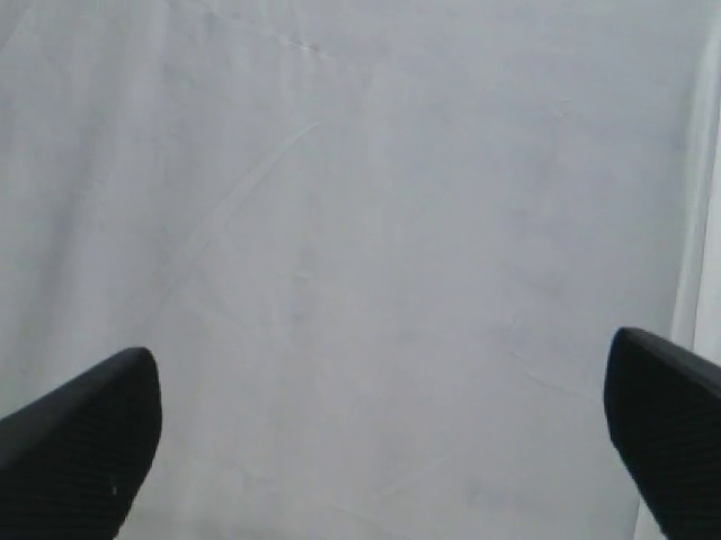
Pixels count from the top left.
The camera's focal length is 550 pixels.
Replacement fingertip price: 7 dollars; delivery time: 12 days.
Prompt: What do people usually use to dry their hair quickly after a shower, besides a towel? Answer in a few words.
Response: A hair dryer

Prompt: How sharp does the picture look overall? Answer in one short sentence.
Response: The picture looks rather soft and slightly blurry.

Prompt: Can you tell how far the point at (347, 161) is from the camera, in inches?
Response: It's roughly 31.3in from the lens.

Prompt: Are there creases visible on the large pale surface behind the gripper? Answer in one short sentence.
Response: Yes, the pale surface has visible creases.

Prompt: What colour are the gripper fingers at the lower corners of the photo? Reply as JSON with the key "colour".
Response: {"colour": "black"}

Prompt: So how far away from us is the white curtain at (372, 225) in this picture, in inches?
Response: Roughly 30.4in.

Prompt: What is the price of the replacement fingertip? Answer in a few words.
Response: 7 dollars

